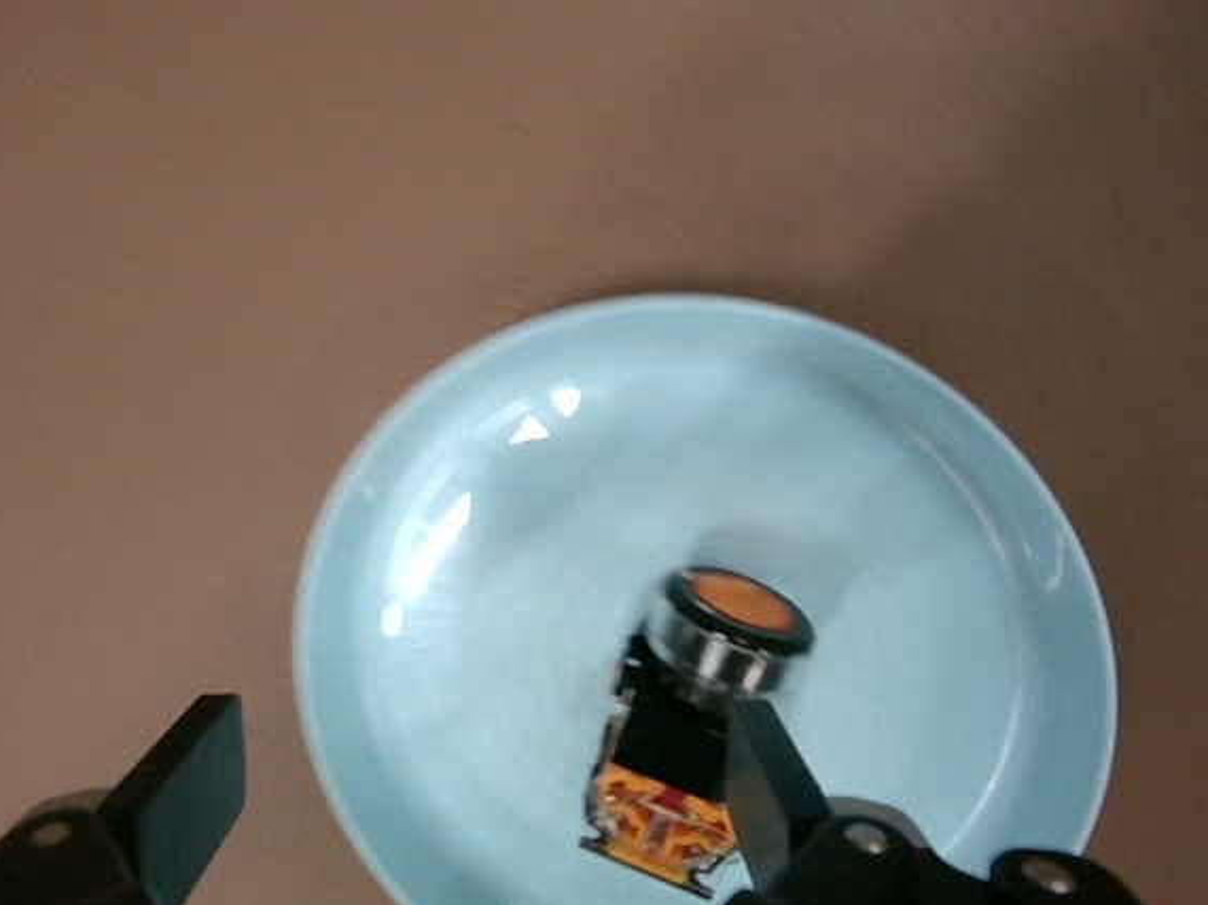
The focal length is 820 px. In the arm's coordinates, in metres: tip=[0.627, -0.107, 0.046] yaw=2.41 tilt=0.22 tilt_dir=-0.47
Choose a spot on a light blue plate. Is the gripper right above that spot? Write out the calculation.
Light blue plate: pixel (486, 552)
Spot straight below the gripper: (531, 655)
Error right in the picture ≈ -0.011 m
Error up in the picture ≈ 0.027 m
Picture right, in the arm's axes = (cos(yaw), sin(yaw)) = (cos(2.41), sin(2.41)) = (-0.744, 0.668)
Picture up, in the arm's axes = (-sin(yaw), cos(yaw)) = (-0.668, -0.744)
Move = error right × picture right + error up × picture up = -0.011 × (-0.744, 0.668) + 0.027 × (-0.668, -0.744) = (-0.010, -0.027) m
Target = tip + move = (0.627, -0.107) + (-0.010, -0.027) = (0.617, -0.134) m
Distance to move = √((-0.010)² + (-0.027)²) = 0.029 m
Lined up (within 0.02 m)? 0.029 ≥ 0.02, so no
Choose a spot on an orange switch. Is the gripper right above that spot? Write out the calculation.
Orange switch: pixel (696, 721)
Spot straight below the gripper: (531, 655)
Error right in the picture ≈ 0.041 m
Error up in the picture ≈ -0.005 m
Picture right, in the arm's axes = (cos(yaw), sin(yaw)) = (cos(2.41), sin(2.41)) = (-0.744, 0.668)
Picture up, in the arm's axes = (-sin(yaw), cos(yaw)) = (-0.668, -0.744)
Move = error right × picture right + error up × picture up = 0.041 × (-0.744, 0.668) + (-0.005) × (-0.668, -0.744) = (-0.027, 0.031) m
Target = tip + move = (0.627, -0.107) + (-0.027, 0.031) = (0.600, -0.076) m
Distance to move = √((-0.027)² + 0.031²) = 0.041 m
Lined up (within 0.02 m)? 0.041 ≥ 0.02, so no
